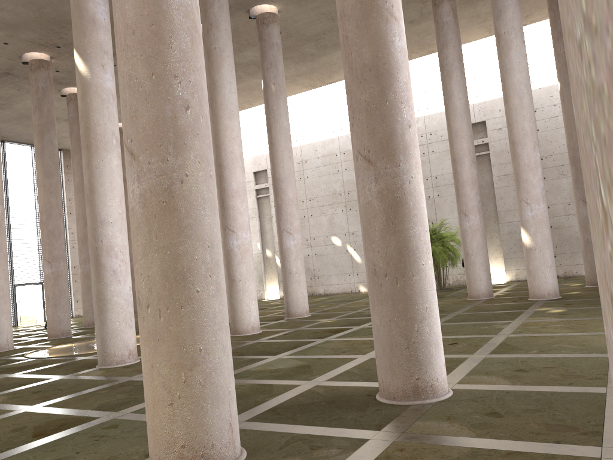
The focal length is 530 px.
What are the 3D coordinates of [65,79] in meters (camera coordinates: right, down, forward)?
(-10.15, -6.34, 22.36)

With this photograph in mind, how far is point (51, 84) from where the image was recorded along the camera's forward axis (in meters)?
19.9

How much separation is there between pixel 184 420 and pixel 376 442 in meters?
1.71

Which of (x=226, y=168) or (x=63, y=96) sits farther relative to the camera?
(x=63, y=96)

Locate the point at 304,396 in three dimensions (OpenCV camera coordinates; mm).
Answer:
(-27, 2107, 6733)

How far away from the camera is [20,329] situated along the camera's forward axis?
26786 millimetres

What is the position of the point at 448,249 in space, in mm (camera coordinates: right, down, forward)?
(6128, 839, 22882)

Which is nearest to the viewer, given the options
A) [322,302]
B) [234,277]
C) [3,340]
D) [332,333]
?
[332,333]

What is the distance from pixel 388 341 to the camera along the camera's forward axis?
237 inches

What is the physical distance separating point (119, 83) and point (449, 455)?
4.27 metres

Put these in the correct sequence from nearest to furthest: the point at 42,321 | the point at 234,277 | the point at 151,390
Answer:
the point at 151,390 → the point at 234,277 → the point at 42,321

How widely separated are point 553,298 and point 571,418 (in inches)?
434

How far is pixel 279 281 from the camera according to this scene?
1171 inches

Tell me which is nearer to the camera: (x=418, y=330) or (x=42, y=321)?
(x=418, y=330)

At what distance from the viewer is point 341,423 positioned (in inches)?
213

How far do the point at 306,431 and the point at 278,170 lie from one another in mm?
12964

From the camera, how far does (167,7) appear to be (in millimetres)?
4672

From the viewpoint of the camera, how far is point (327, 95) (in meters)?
28.5

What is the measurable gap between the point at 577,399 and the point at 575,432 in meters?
1.01

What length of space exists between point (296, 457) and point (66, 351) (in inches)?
475

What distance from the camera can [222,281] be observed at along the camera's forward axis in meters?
4.78

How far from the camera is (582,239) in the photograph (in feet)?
57.5

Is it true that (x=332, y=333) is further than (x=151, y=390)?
Yes
